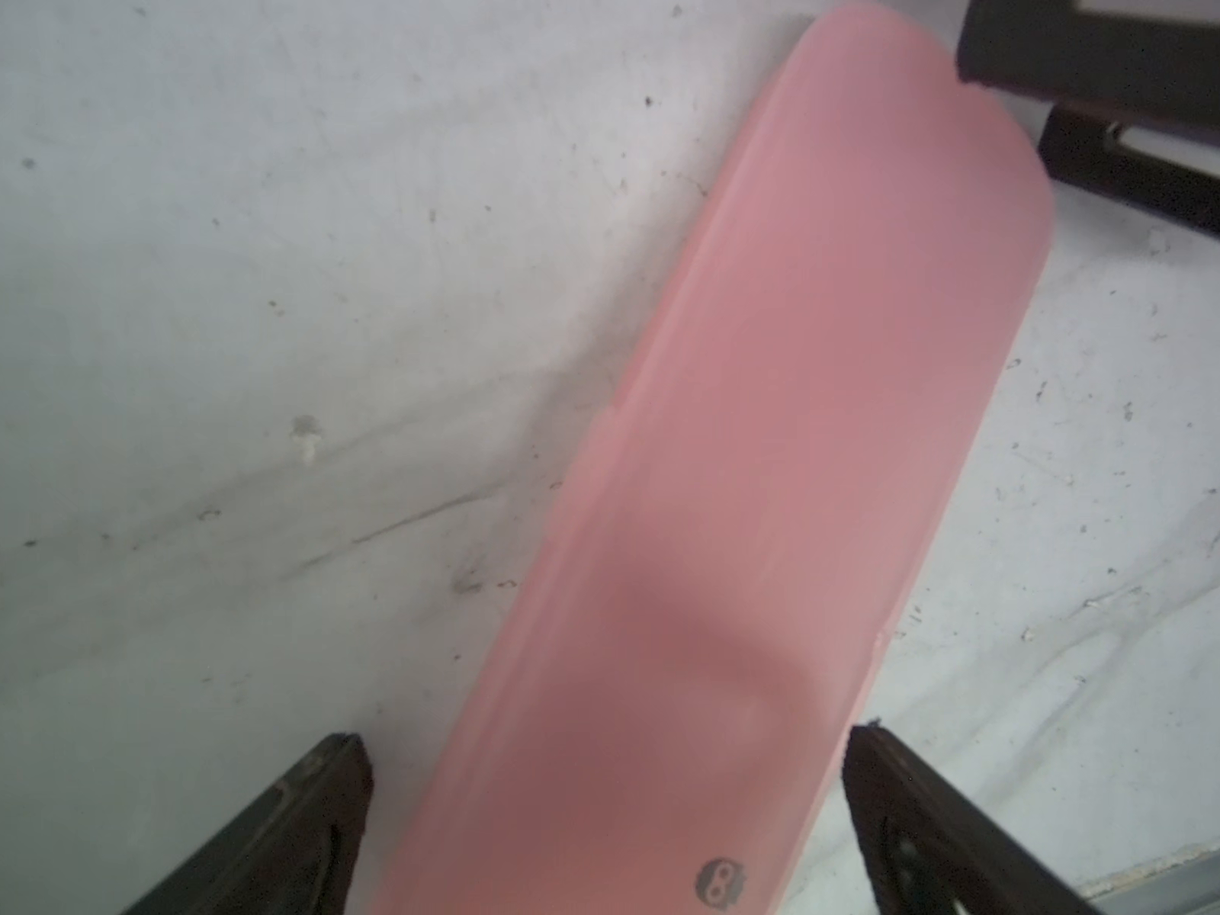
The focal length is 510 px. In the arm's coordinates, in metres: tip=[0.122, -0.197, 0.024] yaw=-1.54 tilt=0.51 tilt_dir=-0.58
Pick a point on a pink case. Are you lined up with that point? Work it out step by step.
Pink case: at (776, 329)
Going straight down, the gripper lands at: (571, 715)
Error right in the image ~ 0.042 m
Error up in the image ~ 0.075 m
Image right, in the arm's axes = (cos(yaw), sin(yaw)) = (cos(-1.54), sin(-1.54)) = (0.031, -1.000)
Image up, in the arm's axes = (-sin(yaw), cos(yaw)) = (1.000, 0.031)
Move = error right * image right + error up * image up = 0.042 * (0.031, -1.000) + 0.075 * (1.000, 0.031) = (0.076, -0.040) m
Goal = tip + move = (0.122, -0.197) + (0.076, -0.040) = (0.198, -0.237) m
Distance to move = sqrt(0.076**2 + (-0.040)**2) = 0.086 m
Lined up (within 0.02 m)? 0.086 >= 0.02, so no
